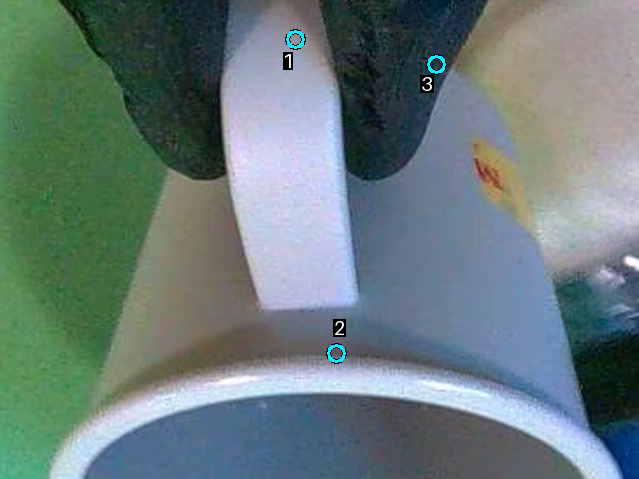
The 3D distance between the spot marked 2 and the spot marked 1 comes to 34mm.
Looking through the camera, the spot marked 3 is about 69mm away.
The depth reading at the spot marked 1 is 72mm.
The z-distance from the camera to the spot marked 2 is 79mm.
